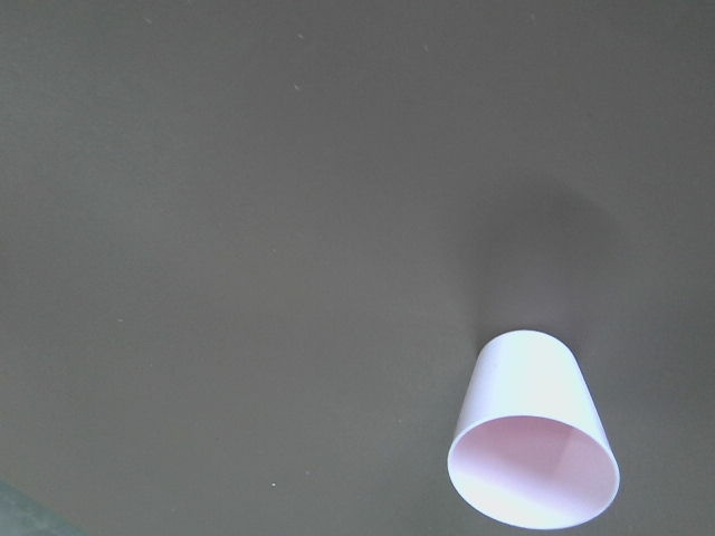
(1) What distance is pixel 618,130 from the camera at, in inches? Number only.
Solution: 9.6
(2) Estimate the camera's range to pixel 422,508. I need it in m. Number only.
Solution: 0.391
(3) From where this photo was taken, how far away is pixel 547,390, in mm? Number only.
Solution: 250
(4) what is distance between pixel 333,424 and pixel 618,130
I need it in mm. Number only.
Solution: 261
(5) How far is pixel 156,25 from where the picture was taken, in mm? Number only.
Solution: 277
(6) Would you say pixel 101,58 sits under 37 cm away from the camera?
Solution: yes
